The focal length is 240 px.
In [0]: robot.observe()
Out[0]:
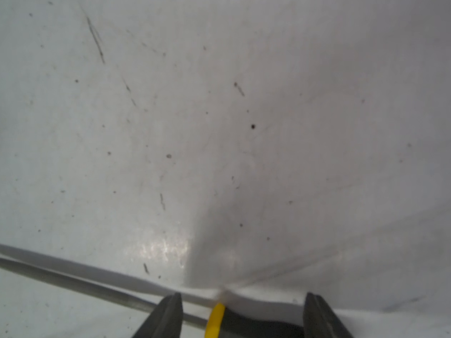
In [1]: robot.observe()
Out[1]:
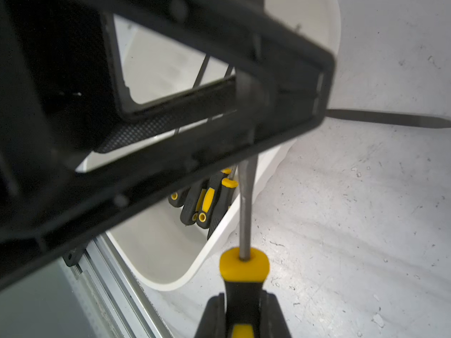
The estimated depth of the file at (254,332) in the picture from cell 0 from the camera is 11.2 centimeters.
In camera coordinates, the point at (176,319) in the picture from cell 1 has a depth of 28.6 centimeters.
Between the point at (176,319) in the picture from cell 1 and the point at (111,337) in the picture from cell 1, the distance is 13.7 centimeters.
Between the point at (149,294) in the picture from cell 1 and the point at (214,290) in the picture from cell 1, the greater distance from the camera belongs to the point at (149,294) in the picture from cell 1.
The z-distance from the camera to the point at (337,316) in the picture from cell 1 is 18.6 centimeters.
